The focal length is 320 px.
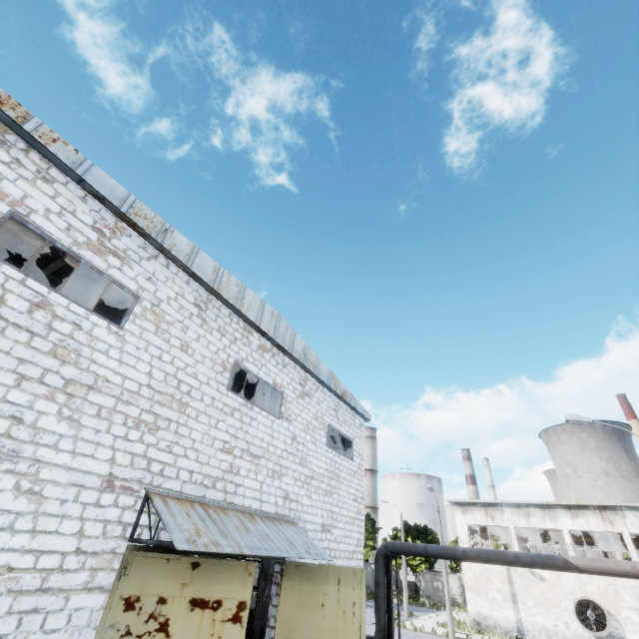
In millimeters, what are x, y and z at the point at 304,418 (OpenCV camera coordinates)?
(-644, 4134, 13297)

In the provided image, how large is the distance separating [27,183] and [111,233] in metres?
1.71

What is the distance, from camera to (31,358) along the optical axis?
5961mm

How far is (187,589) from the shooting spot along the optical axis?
680cm

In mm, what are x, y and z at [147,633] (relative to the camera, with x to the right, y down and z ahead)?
(-3346, 6100, 6207)

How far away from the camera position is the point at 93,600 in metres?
5.93

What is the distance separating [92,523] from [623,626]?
37122mm

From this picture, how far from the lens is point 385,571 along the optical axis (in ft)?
57.2

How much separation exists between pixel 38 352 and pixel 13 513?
271 centimetres

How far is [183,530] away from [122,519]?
4.39 feet

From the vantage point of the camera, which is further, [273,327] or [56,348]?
[273,327]

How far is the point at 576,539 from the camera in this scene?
124ft

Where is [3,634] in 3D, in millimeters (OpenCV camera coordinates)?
(-4841, 4826, 4895)

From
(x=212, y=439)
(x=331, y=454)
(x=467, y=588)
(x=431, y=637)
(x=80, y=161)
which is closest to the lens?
(x=80, y=161)

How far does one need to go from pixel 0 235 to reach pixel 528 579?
4069 cm

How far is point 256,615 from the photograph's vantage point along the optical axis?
14867 millimetres

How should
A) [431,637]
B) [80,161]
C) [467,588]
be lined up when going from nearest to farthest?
[80,161] → [431,637] → [467,588]

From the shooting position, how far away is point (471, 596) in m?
28.5

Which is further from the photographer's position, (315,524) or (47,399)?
(315,524)

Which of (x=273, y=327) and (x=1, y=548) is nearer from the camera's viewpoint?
(x=1, y=548)

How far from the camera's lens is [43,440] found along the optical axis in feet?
19.2

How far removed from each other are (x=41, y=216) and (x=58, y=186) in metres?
0.90

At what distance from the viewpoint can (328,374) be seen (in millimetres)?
15492
